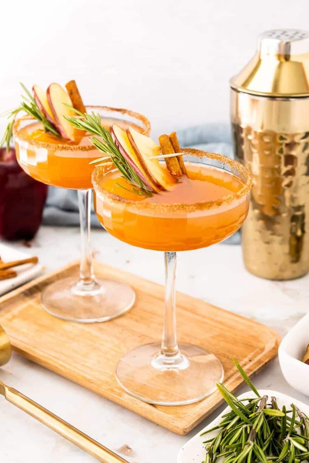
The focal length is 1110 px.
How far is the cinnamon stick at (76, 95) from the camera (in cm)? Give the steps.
Edge pixels: (71, 80), (83, 114)
Physical size ≈ 3.0 cm
Size in pixels = √((83 - 71)² + (114 - 80)²) = 36 px
Depth = focal length · physical size / size in pixels = 1110 · 3.0 / 36 = 92.5 cm
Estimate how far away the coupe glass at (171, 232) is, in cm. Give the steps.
Edge pixels: (180, 150), (211, 395)
Physical size ≈ 17.9 cm
Size in pixels = √((211 - 180)² + (395 - 150)²) = 247 px
Depth = focal length · physical size / size in pixels = 1110 · 17.9 / 247 = 80.4 cm
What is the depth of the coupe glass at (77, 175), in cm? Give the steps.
Edge pixels: (87, 105), (87, 322)
Physical size ≈ 18.2 cm
Size in pixels = 322 - 105 = 217 px
Depth = focal length · physical size / size in pixels = 1110 · 18.2 / 217 = 93.1 cm
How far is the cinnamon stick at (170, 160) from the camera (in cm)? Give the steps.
Edge pixels: (162, 134), (178, 179)
Physical size ≈ 3.4 cm
Size in pixels = √((178 - 162)² + (179 - 134)²) = 48 px
Depth = focal length · physical size / size in pixels = 1110 · 3.4 / 48 = 78.6 cm
